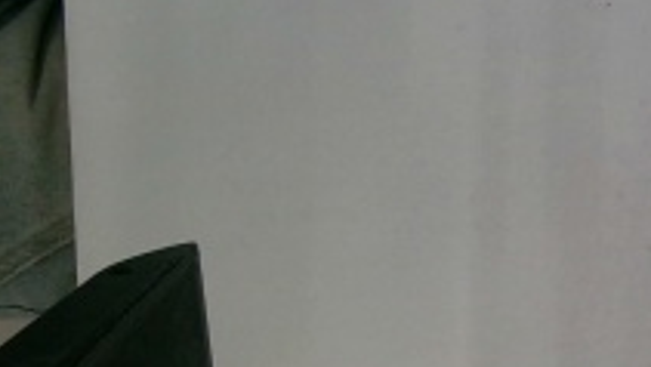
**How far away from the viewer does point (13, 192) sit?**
36.4cm

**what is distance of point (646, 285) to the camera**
20.6cm

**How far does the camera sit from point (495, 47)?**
22.0cm

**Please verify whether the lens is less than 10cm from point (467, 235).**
no

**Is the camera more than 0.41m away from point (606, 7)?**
no

